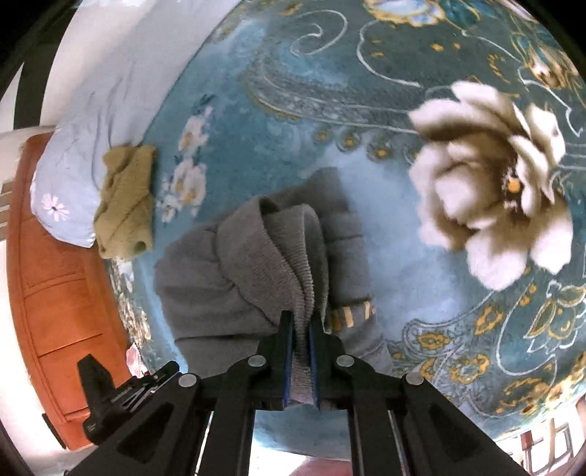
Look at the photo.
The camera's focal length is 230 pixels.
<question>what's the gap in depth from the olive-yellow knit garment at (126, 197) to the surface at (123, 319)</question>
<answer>0.360m</answer>
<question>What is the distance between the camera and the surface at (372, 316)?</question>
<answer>0.156m</answer>
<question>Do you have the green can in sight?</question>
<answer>no</answer>
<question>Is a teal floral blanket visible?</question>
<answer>yes</answer>
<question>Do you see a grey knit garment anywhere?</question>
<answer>yes</answer>
